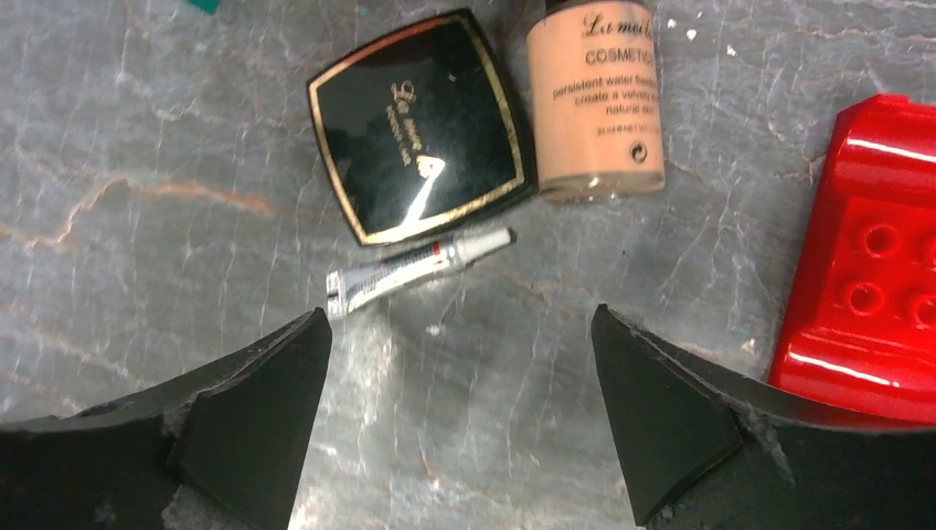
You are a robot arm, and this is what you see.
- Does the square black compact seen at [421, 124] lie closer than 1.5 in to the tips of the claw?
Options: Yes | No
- No
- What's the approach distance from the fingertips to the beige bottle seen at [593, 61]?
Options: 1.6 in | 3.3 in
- 1.6 in
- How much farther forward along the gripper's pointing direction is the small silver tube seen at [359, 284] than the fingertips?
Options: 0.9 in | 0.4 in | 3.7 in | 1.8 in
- 0.9 in
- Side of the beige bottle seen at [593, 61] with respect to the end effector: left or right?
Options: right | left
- right
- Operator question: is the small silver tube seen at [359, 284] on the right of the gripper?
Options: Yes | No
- No
